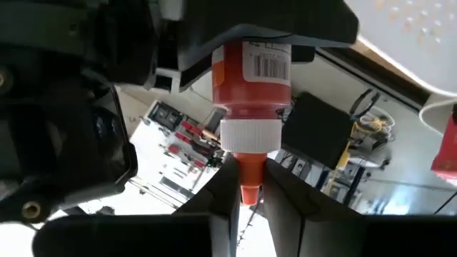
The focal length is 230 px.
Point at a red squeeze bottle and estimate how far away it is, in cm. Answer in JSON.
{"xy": [251, 64], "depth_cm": 8.1}
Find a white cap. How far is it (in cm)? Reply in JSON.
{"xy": [250, 135], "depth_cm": 8.7}
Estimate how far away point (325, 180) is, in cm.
271.8
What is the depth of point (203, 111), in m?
4.865
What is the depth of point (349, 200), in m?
3.123
